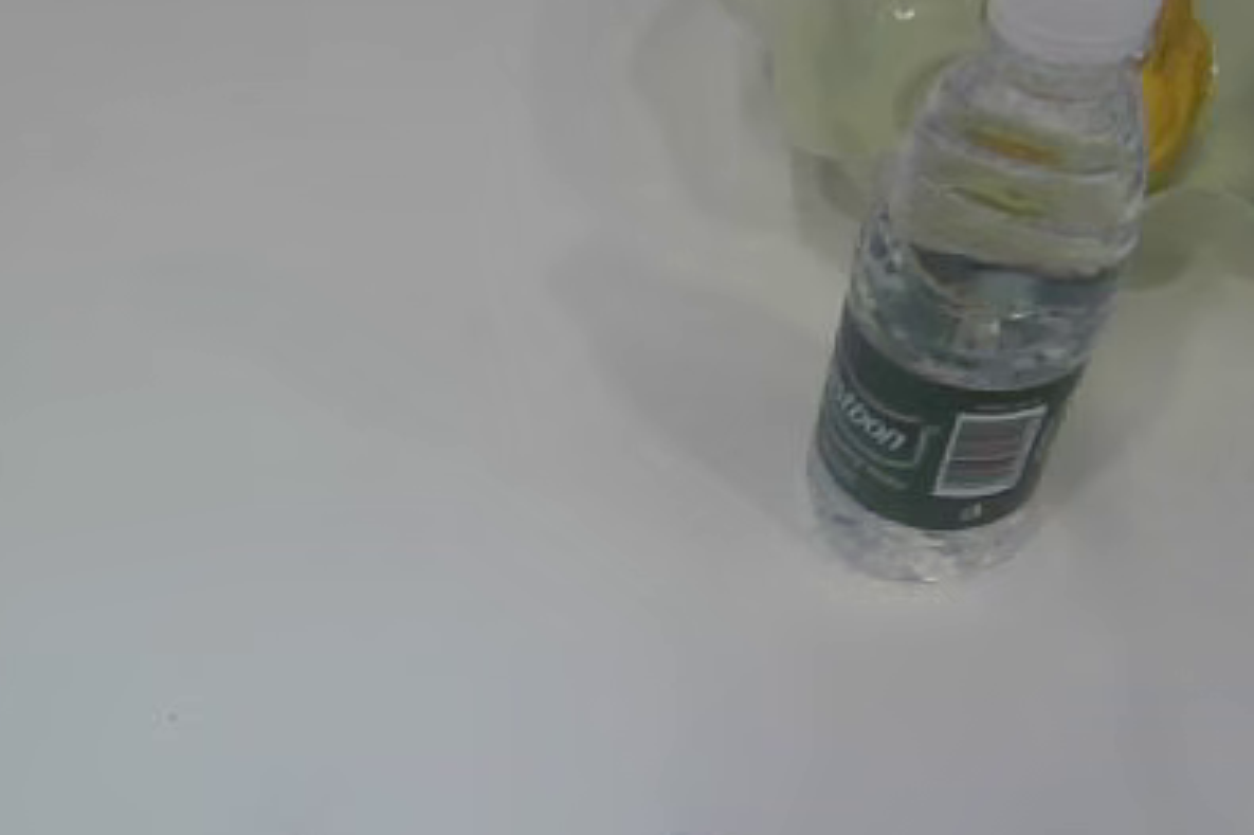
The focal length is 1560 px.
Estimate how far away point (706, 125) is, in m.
0.53
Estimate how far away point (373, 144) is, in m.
0.54
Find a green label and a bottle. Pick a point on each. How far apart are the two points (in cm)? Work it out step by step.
Green label: at (941, 458), depth ≈ 37.5 cm
Bottle: at (998, 239), depth ≈ 33.0 cm
Offset in the image plane ≈ 4.3 cm
Depth offset = 37.5 - 33.0 = 4.5 cm
Straight-line distance = sqrt(offset in the image plane^2 + depth offset^2) = sqrt(4.3^2 + 4.5^2) = 6.2 cm
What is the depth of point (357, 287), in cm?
49.4
